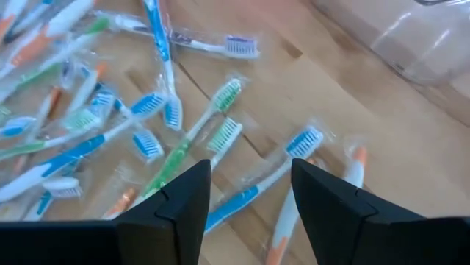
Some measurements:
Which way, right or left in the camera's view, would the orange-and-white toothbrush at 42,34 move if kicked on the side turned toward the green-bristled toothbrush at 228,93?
left
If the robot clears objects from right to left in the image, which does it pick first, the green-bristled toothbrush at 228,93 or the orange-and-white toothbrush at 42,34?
the green-bristled toothbrush
